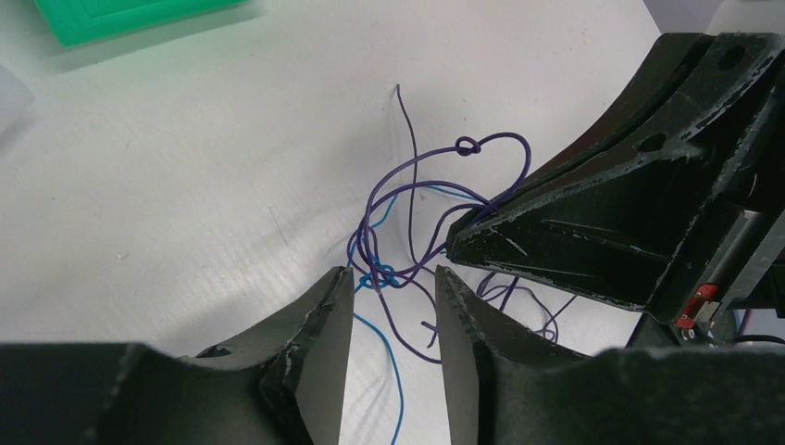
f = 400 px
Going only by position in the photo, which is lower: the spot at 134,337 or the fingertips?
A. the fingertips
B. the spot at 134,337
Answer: B.
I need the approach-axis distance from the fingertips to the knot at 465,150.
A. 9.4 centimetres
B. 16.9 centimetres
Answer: B.
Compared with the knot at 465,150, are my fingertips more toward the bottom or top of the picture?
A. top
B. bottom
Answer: B.
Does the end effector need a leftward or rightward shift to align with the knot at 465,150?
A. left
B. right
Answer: B.
